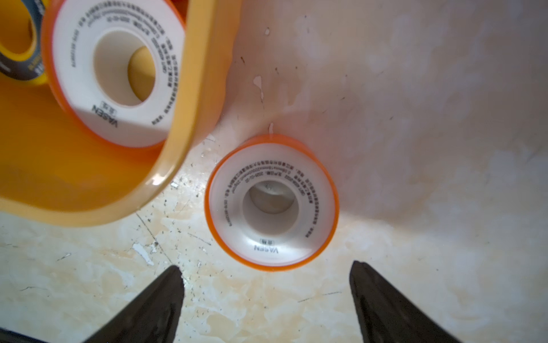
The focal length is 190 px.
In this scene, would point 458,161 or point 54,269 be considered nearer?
point 458,161

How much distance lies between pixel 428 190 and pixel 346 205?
0.160 feet

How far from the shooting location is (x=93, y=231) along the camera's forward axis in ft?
0.492

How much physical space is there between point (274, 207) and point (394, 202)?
7.7 cm

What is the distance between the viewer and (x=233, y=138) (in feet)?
0.395

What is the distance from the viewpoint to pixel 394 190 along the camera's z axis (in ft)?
0.394

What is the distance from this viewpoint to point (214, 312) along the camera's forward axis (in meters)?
0.161

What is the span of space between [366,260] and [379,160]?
0.068 metres

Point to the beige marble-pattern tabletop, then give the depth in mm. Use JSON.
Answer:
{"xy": [414, 148], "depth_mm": 112}

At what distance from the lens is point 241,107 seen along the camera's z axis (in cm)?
11.5

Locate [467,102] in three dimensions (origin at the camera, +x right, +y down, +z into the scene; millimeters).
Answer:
(108, -33, 104)

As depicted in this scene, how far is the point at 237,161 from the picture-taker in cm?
9.9

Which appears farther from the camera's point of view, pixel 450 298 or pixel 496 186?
pixel 450 298

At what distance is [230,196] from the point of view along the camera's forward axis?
10.5 cm

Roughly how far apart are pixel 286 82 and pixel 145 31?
0.071m

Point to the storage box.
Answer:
(205, 73)

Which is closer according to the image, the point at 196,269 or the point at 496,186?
the point at 496,186

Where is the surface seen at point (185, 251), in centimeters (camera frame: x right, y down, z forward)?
(-6.3, 6.0, 14.7)

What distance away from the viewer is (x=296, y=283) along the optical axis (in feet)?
0.478
